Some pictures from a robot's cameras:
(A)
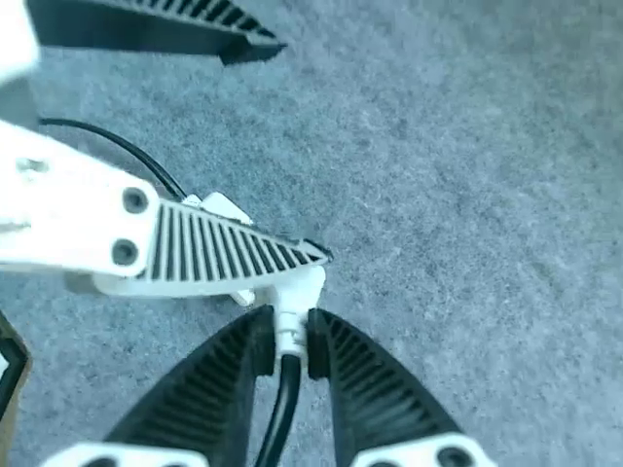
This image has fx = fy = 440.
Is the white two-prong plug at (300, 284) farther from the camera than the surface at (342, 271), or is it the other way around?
The surface at (342, 271)
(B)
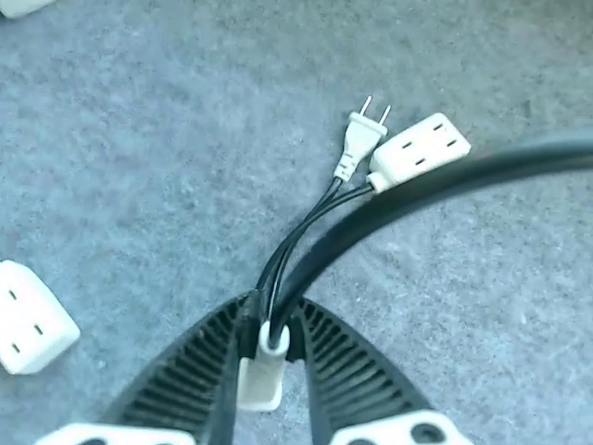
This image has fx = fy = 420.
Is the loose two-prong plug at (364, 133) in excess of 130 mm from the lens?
Yes
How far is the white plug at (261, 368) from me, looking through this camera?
120 mm
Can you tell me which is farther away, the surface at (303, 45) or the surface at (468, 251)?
The surface at (303, 45)
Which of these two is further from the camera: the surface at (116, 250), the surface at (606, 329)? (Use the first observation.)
The surface at (606, 329)
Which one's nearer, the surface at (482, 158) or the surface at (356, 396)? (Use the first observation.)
The surface at (356, 396)
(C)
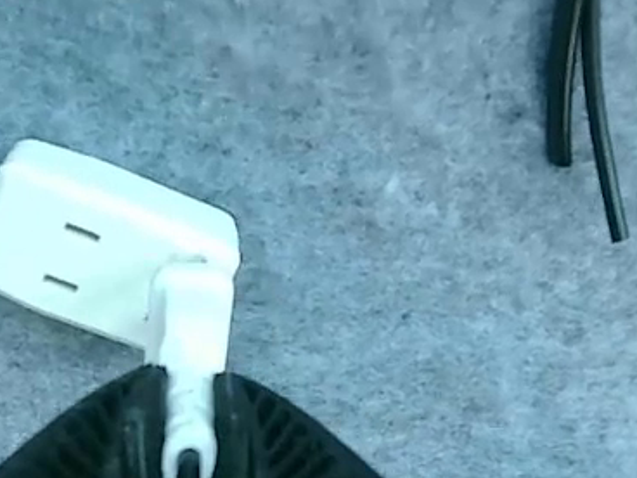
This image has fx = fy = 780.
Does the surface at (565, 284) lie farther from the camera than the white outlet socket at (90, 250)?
Yes
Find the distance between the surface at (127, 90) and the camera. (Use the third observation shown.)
148 mm
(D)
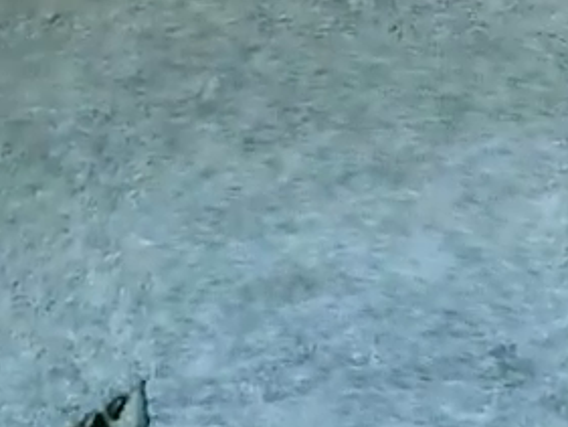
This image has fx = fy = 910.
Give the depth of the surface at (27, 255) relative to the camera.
279 mm
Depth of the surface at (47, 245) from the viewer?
280 mm
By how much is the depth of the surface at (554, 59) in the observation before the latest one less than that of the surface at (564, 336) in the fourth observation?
86 mm
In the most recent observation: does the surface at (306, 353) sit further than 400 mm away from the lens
No
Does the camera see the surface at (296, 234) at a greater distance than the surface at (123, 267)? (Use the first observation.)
Yes
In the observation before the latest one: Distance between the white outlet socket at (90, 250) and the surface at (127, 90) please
31 mm
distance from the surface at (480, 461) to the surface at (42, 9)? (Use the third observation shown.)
147 mm
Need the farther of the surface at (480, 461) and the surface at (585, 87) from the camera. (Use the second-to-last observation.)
The surface at (480, 461)
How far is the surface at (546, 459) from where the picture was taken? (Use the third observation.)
203 mm
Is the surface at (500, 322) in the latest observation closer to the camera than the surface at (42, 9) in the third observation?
No
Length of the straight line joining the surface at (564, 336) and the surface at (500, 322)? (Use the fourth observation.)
16 mm
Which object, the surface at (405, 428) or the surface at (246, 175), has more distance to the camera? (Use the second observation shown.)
The surface at (246, 175)
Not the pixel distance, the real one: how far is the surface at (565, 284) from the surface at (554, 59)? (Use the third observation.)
52 mm
